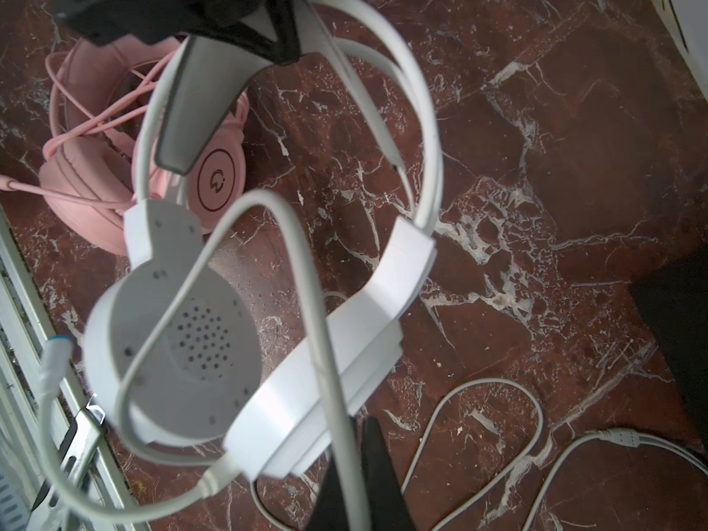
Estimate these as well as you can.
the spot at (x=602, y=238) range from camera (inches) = 12
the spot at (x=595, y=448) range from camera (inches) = 12
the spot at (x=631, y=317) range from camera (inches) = 12
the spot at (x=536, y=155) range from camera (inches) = 12
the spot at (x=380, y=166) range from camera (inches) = 12
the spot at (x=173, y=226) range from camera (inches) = 7
